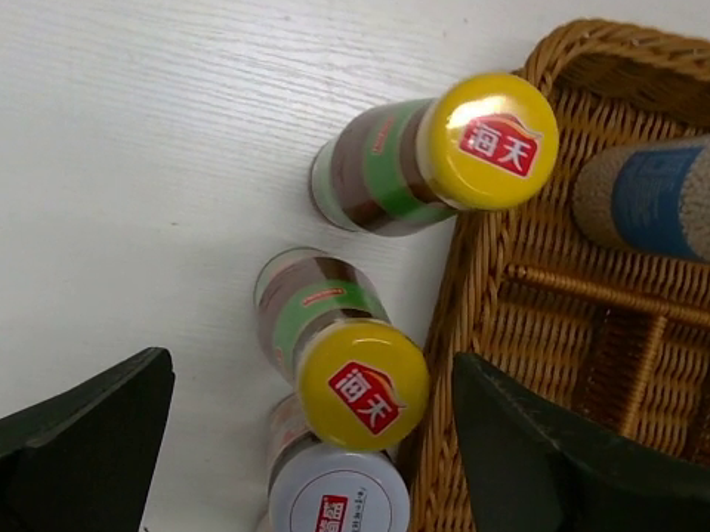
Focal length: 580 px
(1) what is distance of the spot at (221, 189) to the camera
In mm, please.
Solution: 312
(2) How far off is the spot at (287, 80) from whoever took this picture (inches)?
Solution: 12.3
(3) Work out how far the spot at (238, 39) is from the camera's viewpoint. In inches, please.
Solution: 12.1
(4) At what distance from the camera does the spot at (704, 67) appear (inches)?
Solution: 11.5
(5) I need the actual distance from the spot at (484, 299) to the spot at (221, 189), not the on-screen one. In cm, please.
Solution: 14.8
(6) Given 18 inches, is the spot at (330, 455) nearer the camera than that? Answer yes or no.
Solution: yes
